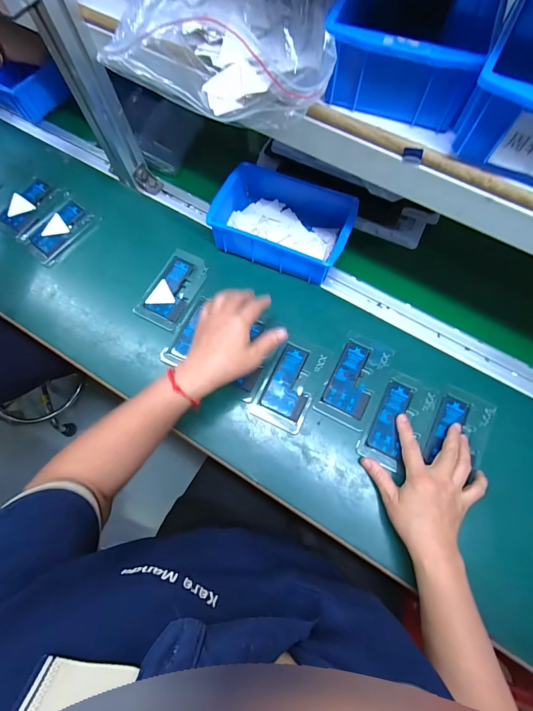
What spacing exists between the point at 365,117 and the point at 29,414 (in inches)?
54.99

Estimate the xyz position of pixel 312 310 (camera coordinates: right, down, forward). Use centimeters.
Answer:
(7.1, -7.0, 50.9)

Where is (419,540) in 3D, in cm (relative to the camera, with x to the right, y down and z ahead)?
(17.0, 20.6, 36.7)

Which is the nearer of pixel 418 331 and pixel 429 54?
pixel 429 54

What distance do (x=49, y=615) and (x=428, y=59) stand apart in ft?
1.489

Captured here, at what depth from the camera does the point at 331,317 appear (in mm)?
501

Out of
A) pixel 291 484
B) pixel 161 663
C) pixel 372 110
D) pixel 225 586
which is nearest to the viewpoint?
pixel 161 663

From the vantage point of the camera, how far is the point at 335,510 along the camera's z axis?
1.379 feet

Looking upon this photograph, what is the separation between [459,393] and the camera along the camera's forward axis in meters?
0.454

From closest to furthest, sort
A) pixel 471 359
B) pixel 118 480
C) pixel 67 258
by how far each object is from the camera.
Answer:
pixel 118 480 < pixel 471 359 < pixel 67 258

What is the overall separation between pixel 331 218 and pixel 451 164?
25.3 cm

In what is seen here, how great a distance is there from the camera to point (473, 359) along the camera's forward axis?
1.599ft

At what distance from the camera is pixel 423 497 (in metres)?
0.377

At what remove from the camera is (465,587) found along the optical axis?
1.156ft

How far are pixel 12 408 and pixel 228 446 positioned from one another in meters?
1.121

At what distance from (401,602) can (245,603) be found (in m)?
0.306

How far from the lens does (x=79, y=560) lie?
237 mm

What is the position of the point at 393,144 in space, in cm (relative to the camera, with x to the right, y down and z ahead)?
(12.1, -20.1, 31.5)

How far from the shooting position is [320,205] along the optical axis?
0.541 m

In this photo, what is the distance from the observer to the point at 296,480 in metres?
0.435

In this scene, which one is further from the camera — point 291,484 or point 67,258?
point 67,258

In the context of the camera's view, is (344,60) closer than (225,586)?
No

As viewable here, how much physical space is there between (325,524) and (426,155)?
0.420 m
